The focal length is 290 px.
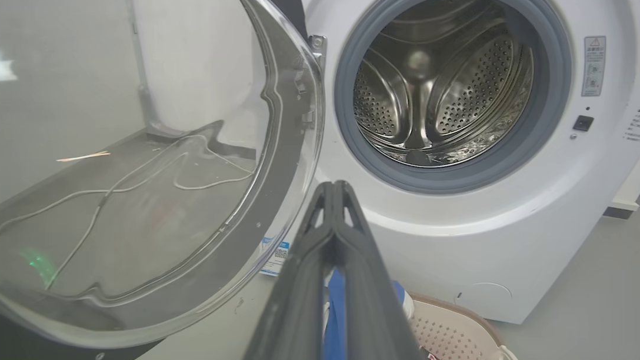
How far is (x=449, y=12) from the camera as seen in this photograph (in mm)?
658

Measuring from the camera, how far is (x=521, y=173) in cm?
45.6

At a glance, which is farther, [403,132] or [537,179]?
[403,132]

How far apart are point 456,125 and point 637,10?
0.520 meters

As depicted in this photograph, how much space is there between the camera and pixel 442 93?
789mm

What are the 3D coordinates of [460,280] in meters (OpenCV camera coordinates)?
(0.287, 0.207, 0.577)

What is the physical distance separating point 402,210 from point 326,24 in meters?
0.343

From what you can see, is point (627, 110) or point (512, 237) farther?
point (512, 237)

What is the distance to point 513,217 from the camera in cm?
48.4

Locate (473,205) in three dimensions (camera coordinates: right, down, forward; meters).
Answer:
(0.274, 0.045, 0.501)

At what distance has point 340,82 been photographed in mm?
450

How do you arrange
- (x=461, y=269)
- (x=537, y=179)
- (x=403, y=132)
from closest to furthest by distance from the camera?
(x=537, y=179), (x=461, y=269), (x=403, y=132)

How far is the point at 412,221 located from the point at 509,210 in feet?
0.552

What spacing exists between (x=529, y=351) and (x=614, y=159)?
45.3 cm

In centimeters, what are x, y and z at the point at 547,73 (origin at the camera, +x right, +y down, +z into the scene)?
(32.2, -15.2, 38.0)

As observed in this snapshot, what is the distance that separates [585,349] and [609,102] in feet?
1.886

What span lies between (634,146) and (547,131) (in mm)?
120

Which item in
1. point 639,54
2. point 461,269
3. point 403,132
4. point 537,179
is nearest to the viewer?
point 639,54

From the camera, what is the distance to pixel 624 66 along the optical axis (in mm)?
342

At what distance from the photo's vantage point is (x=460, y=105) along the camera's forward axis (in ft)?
2.607

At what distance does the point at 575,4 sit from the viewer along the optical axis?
327mm

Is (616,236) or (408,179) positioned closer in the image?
(408,179)

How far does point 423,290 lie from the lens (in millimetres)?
608
